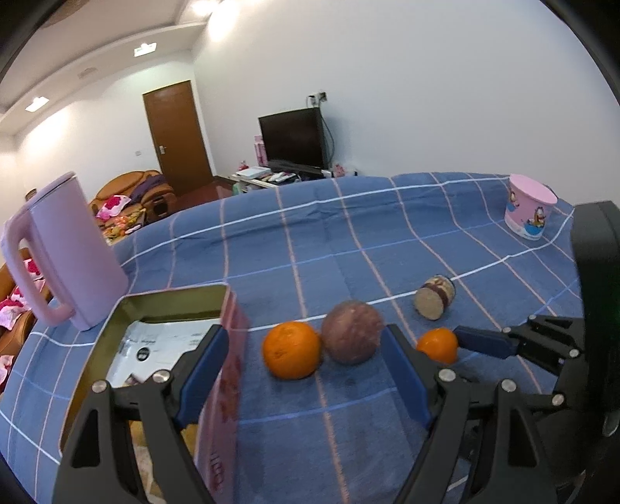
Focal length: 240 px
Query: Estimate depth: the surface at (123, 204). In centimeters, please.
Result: 237.8
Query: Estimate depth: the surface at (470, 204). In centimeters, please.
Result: 32.1
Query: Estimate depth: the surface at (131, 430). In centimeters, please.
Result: 12.2
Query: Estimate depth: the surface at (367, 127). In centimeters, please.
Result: 120.1
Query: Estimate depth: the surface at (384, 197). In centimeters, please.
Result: 32.6
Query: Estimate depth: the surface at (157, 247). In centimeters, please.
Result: 33.0
